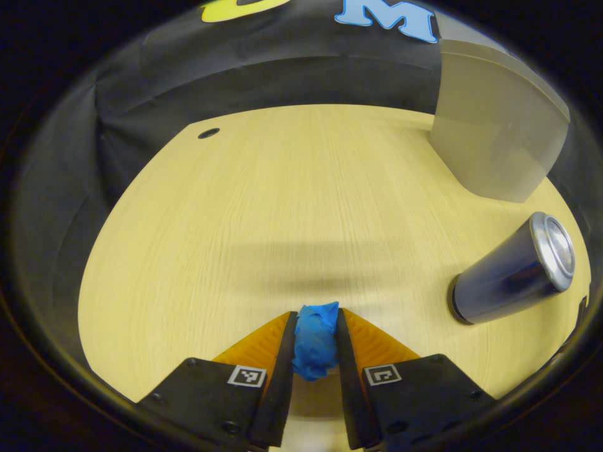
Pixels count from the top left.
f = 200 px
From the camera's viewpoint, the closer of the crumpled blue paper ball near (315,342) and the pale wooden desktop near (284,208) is the crumpled blue paper ball.
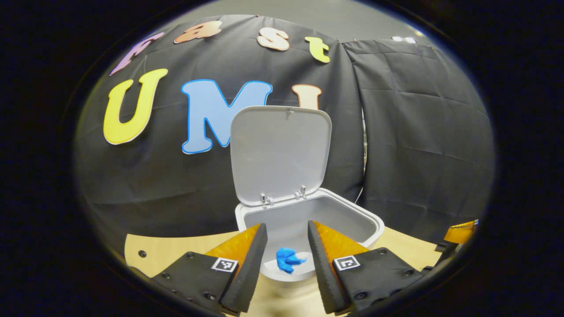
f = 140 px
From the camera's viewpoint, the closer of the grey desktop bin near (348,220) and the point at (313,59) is the grey desktop bin near (348,220).
